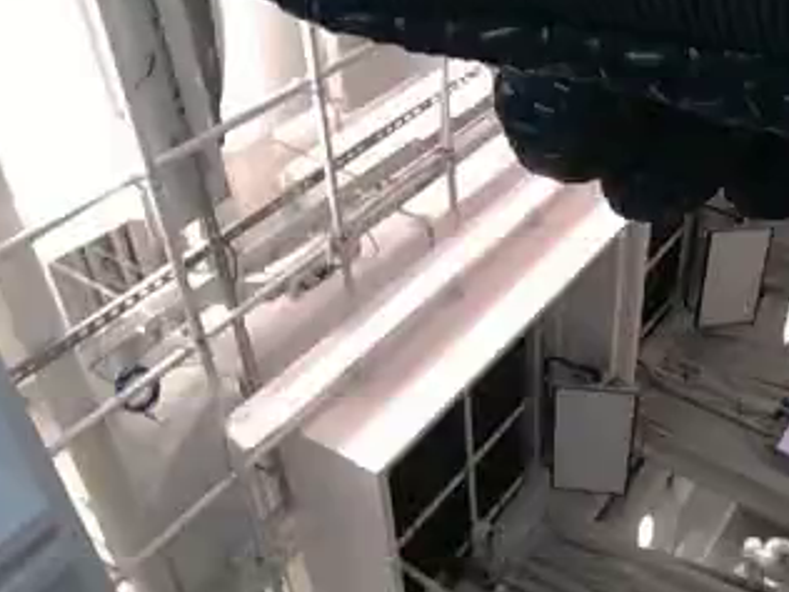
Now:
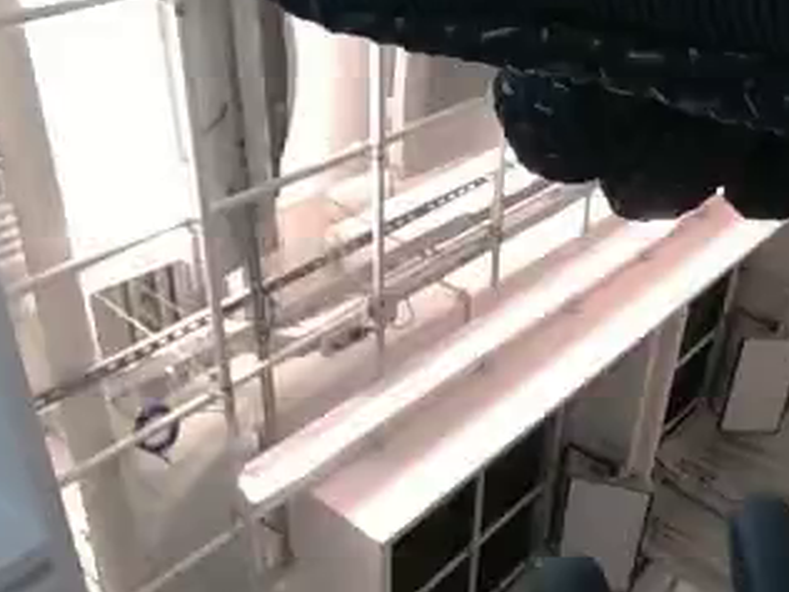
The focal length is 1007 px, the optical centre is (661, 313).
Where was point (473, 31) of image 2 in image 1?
on the gripper
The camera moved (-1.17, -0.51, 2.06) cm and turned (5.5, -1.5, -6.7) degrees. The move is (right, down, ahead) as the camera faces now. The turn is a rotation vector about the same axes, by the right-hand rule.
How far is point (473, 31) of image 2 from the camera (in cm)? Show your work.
Match in image 1: it moves with the camera, so can't triangulate
Depth ~ 7.6 cm
